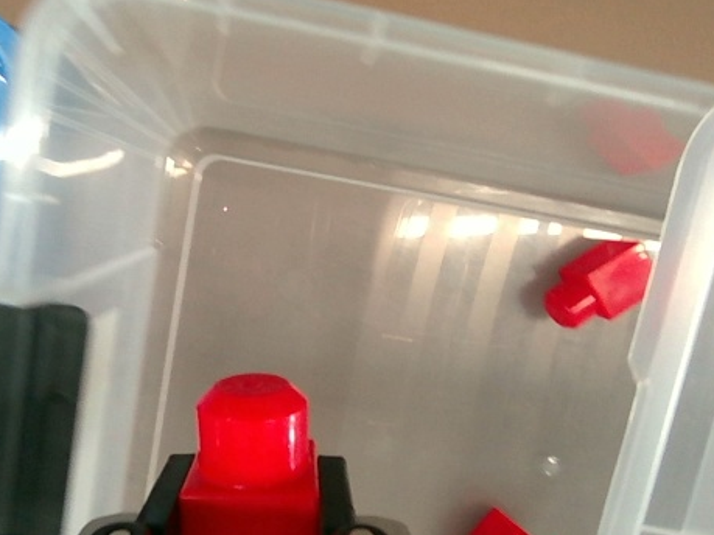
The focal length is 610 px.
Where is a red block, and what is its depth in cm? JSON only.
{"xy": [248, 529], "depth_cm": 13.2}
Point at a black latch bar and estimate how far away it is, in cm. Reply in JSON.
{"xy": [19, 420], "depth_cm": 18.0}
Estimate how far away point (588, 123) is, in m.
0.218
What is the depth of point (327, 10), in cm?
17.0
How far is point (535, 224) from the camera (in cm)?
35.7
